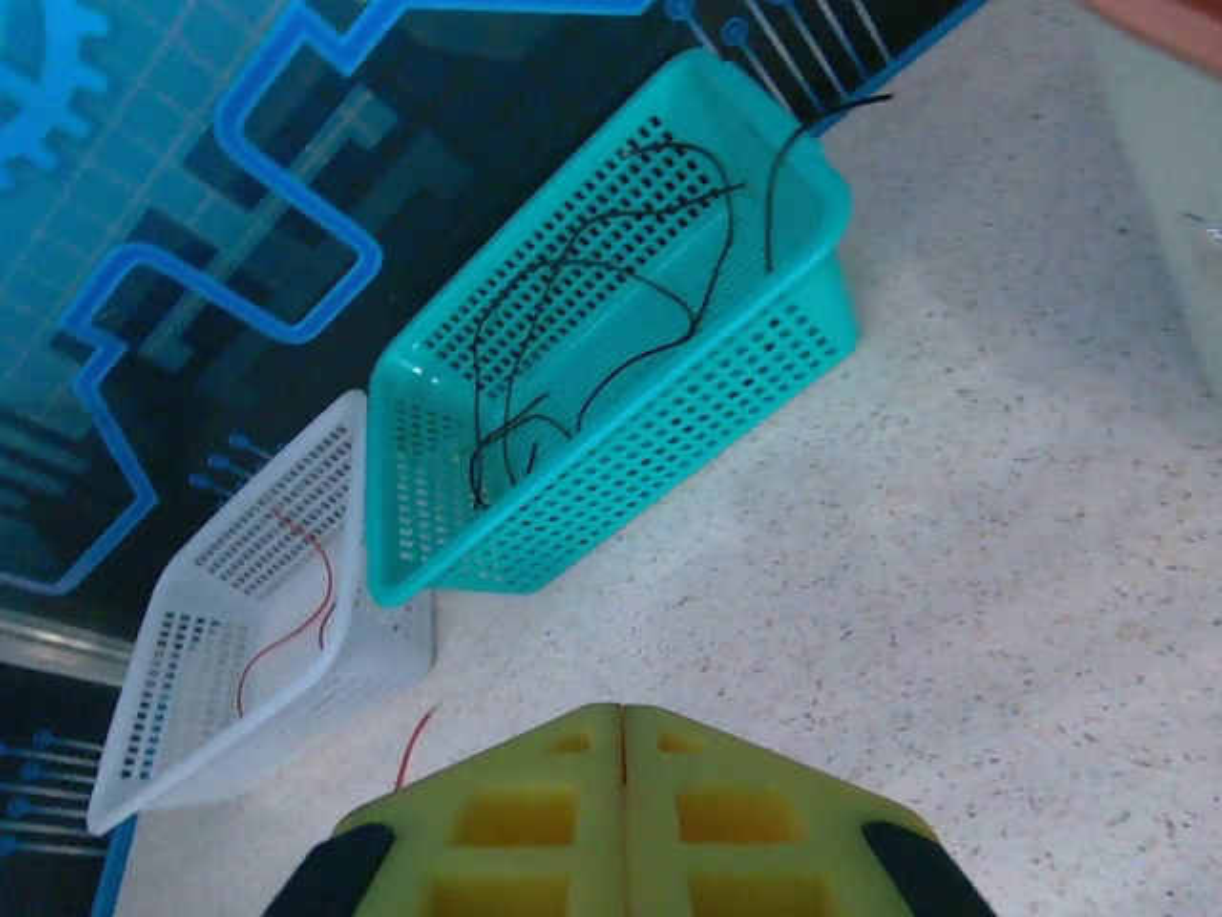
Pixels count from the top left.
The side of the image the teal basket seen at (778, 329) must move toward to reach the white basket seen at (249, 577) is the left.
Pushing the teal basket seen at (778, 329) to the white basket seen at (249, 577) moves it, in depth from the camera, farther
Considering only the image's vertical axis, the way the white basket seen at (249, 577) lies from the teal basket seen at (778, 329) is down.
